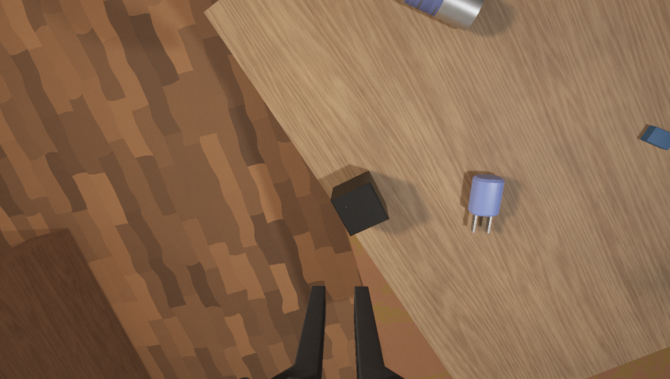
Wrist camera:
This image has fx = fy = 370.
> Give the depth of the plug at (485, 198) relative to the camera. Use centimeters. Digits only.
30.3
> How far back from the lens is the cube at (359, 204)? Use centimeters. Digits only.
29.3
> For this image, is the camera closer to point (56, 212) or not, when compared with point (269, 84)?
no
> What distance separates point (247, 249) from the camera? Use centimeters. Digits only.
118.2
